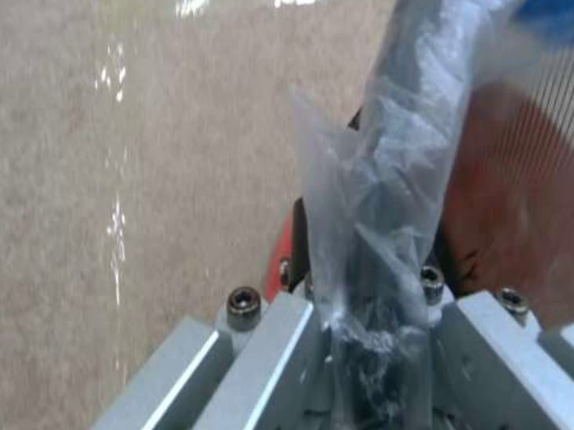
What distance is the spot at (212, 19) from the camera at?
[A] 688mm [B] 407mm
B

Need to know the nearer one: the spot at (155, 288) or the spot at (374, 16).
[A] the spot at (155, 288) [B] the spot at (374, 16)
A

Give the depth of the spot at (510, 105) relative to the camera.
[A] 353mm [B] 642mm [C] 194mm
C

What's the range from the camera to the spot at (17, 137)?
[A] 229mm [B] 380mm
B

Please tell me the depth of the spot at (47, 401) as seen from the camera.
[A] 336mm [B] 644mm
A

